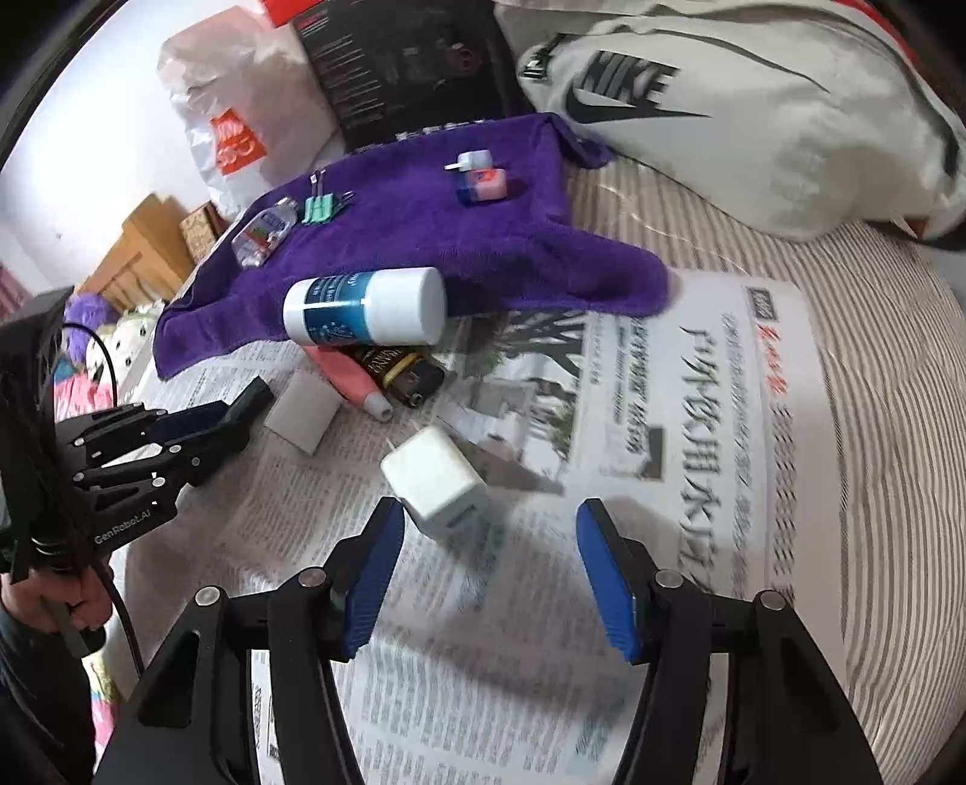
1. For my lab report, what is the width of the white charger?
2.5 centimeters
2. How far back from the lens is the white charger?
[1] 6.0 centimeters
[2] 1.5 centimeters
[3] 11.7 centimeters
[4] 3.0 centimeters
[3] 11.7 centimeters
